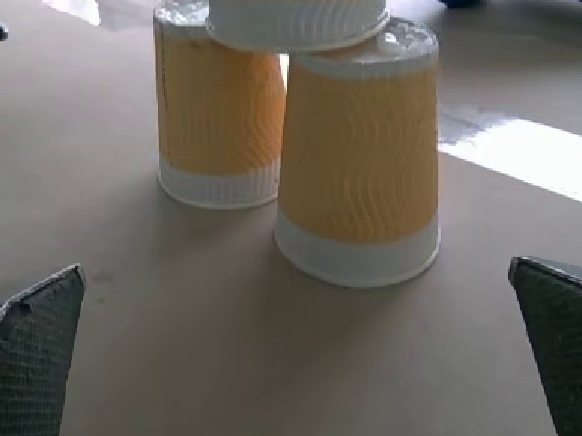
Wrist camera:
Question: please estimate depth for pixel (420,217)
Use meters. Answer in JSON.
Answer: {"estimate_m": 0.223}

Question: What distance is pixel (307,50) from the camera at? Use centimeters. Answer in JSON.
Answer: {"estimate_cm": 20.1}

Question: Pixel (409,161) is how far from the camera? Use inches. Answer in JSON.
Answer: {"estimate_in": 8.4}

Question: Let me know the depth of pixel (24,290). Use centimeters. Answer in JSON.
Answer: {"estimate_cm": 7.7}

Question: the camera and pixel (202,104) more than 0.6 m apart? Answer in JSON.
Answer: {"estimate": false}

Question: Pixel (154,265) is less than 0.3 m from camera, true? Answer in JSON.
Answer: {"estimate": true}

